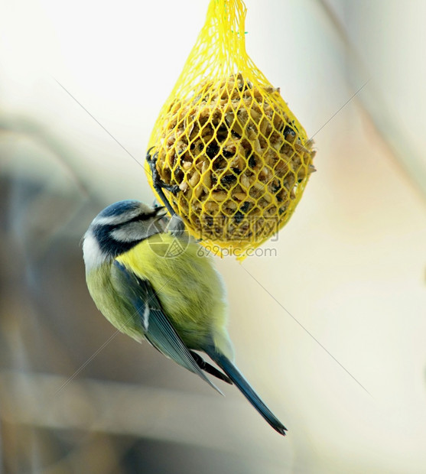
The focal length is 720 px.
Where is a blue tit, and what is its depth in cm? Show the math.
Position in the image: (163, 292)
Edges: (99, 214), (282, 434)
Span in pixels = √((282 - 99)² + (434 - 214)²) = 286 px
Actual span ≈ 10.8 cm
Depth = focal length × actual span / span in pixels = 720 × 10.8 / 286 = 27.2 cm
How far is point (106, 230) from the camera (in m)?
0.268
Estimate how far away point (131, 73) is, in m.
0.354
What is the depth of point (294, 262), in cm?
36.2
